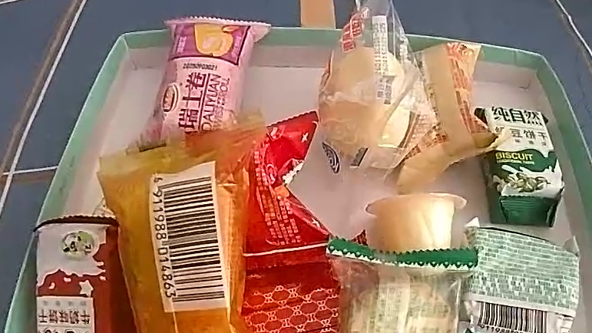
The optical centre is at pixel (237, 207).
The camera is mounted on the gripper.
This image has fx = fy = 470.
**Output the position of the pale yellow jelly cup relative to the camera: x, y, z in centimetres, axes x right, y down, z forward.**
[6.9, -0.6, 20.2]

